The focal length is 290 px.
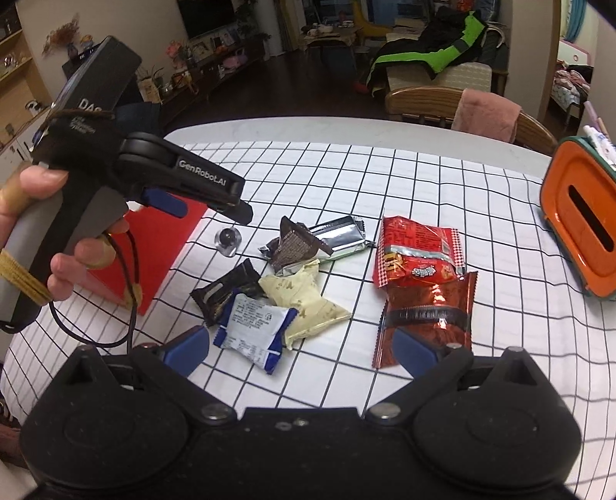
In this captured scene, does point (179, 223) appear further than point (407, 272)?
Yes

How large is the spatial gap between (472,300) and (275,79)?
11.389 ft

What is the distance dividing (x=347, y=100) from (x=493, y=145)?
82.86 inches

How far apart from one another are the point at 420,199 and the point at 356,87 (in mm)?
2409

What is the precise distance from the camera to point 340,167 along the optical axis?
42.8cm

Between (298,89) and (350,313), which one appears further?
(298,89)

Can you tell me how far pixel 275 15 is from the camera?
3290 mm

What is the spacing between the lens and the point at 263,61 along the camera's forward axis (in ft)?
11.753

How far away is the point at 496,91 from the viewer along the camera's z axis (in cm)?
128.1

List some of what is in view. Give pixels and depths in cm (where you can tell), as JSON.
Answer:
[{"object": "red packet", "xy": [418, 250], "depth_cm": 27.7}, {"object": "orange holder", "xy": [578, 219]}, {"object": "red-brown foil packet", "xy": [427, 308], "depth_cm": 21.8}, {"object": "white-and-blue packet", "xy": [254, 331], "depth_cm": 25.8}, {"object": "cream packet", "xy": [304, 300], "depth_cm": 25.4}]

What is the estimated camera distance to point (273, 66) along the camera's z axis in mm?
3279

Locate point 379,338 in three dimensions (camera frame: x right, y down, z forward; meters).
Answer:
(0.072, 0.072, 0.256)

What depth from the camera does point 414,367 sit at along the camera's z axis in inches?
3.96

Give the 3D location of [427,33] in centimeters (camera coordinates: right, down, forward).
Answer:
(82.6, -151.2, 130.6)

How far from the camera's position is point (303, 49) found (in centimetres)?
265.8

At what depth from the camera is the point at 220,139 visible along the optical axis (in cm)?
56.5

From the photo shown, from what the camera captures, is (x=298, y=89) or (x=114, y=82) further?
(x=298, y=89)

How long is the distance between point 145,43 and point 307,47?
1.811 m
